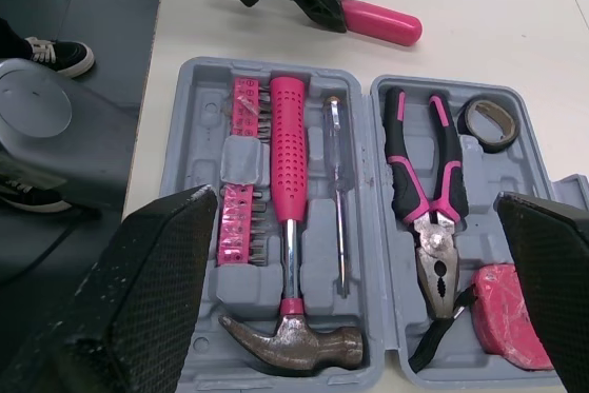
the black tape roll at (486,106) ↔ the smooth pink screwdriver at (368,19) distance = 0.116 meters
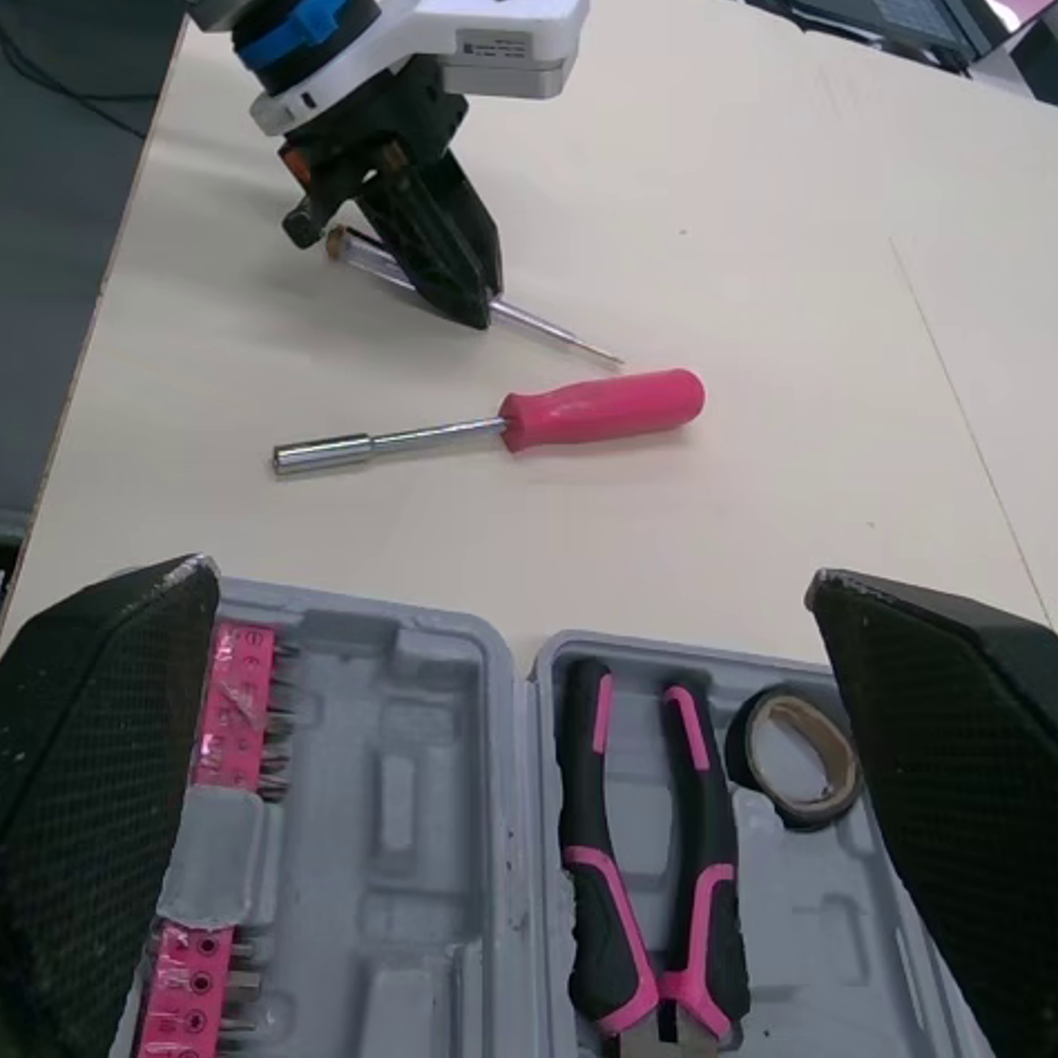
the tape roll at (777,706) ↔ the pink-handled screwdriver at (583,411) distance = 0.126 meters
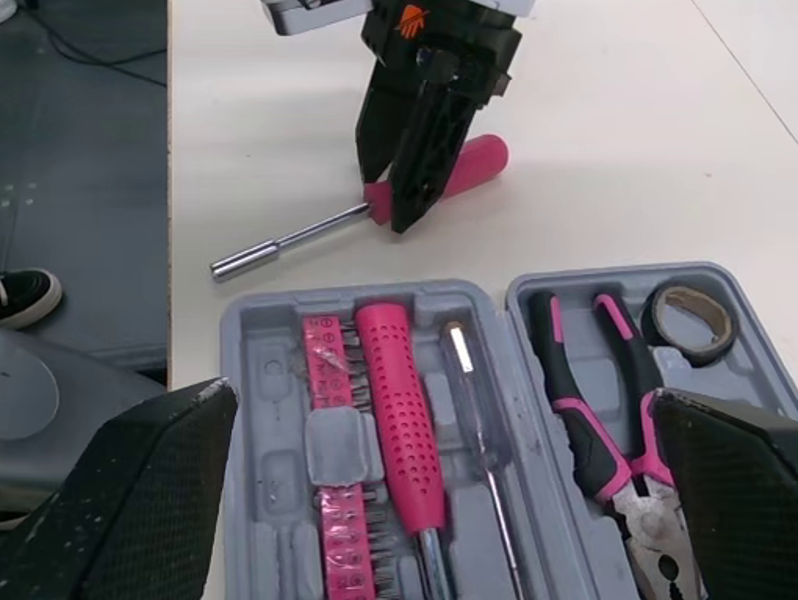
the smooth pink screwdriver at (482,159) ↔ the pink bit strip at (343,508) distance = 0.212 meters
